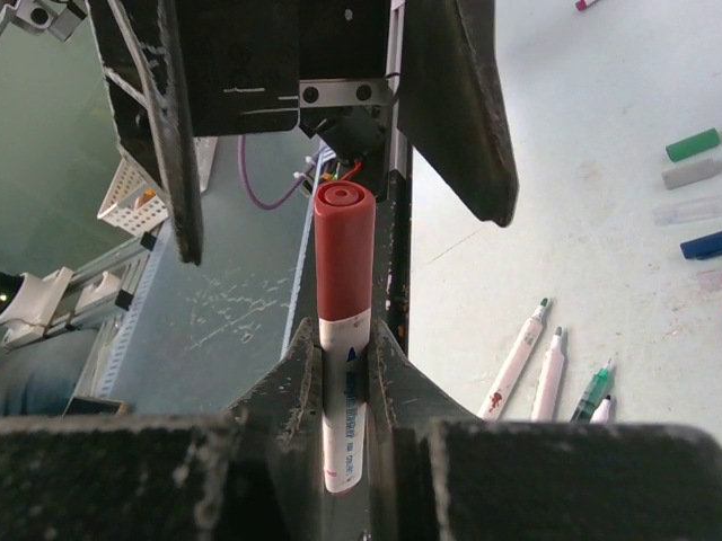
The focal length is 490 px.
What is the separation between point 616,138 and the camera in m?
0.397

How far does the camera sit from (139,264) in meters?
0.850

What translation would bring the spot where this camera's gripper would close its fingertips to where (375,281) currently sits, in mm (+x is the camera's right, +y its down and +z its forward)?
(18, -8, 329)

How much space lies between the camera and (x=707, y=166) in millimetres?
337

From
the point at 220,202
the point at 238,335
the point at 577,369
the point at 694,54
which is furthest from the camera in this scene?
the point at 220,202

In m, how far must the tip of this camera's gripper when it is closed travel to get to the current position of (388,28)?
0.109

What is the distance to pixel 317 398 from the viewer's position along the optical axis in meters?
0.091

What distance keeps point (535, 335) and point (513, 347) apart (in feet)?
0.057

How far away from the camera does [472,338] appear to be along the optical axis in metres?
0.381

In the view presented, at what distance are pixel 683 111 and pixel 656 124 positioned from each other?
0.020m

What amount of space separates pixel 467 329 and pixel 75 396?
64.5 cm

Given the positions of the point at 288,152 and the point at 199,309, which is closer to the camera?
the point at 199,309

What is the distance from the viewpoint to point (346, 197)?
0.096 meters

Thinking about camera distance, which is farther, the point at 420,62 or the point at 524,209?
the point at 524,209

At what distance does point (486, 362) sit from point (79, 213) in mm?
1699

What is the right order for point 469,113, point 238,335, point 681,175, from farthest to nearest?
1. point 238,335
2. point 681,175
3. point 469,113

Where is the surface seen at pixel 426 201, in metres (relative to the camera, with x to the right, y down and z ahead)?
(0.066, -0.070, 0.495)

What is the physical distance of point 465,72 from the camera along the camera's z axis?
128 millimetres

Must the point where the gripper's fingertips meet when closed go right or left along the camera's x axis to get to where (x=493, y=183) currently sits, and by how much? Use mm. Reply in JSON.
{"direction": "right", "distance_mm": 38}

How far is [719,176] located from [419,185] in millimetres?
261

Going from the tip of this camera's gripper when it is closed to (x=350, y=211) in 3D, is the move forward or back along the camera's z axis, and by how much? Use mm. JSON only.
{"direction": "back", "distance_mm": 56}

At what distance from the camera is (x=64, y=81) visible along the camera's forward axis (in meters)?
1.370

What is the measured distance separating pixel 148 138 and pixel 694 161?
14.30 inches

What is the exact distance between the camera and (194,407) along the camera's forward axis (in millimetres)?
539

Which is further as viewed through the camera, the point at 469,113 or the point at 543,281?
the point at 543,281

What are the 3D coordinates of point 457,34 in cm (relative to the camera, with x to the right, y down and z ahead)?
(2.5, -6.2, 12.8)

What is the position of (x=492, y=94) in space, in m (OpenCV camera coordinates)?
(0.033, -0.045, 0.123)
